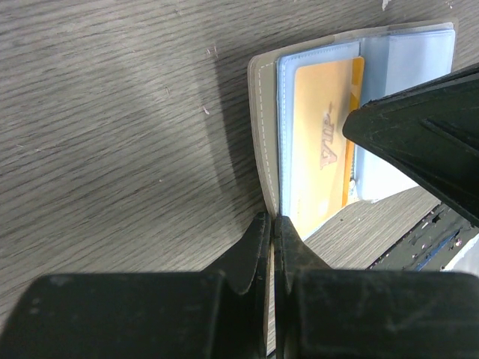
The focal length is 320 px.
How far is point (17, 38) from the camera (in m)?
0.088
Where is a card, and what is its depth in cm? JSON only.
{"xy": [328, 84], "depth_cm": 14.6}
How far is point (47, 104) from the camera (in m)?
0.097
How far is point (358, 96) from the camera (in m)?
0.165
